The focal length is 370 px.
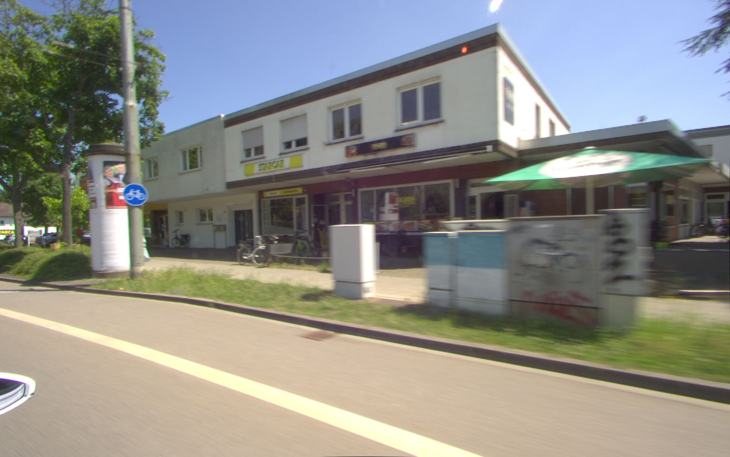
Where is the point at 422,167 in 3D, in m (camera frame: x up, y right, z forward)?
(2.50, 2.21, 14.42)

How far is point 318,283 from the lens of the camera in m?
8.76

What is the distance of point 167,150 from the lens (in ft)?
74.8

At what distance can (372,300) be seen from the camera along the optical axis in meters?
7.11

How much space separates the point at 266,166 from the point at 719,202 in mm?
30111

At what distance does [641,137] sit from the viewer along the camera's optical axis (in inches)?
423

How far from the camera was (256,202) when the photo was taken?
20989 millimetres

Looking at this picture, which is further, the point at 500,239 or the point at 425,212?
the point at 425,212

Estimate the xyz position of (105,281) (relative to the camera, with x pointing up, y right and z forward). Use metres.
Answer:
(-1.22, -7.25, 10.43)

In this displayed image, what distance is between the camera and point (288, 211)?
73.9ft

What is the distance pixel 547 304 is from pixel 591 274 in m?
0.68

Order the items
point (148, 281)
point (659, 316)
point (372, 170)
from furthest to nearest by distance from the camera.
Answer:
1. point (372, 170)
2. point (148, 281)
3. point (659, 316)

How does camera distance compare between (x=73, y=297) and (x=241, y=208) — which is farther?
(x=241, y=208)

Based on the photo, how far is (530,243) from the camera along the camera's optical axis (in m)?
5.12

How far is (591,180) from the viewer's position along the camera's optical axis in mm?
9261

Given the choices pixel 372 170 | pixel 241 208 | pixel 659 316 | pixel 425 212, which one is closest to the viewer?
pixel 659 316

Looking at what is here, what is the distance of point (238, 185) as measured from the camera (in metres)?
18.8

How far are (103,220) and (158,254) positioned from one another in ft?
28.2

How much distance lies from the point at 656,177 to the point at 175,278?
1316 cm

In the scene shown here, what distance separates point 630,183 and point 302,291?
9391mm

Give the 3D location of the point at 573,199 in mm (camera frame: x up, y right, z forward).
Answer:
(1193, 7119, 12787)

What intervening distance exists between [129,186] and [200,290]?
13.3ft

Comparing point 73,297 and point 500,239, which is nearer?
point 500,239
